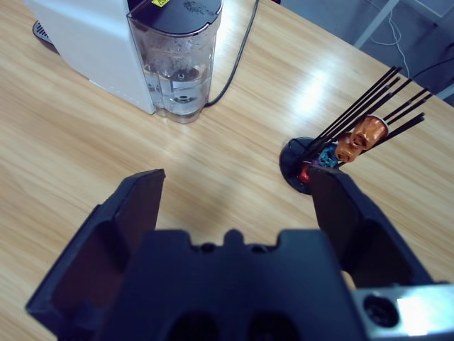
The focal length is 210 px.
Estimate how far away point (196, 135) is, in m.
0.37
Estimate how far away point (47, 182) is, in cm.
30.3
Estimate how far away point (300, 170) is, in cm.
35.8
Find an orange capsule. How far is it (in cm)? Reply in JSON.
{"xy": [371, 129], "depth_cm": 22.0}
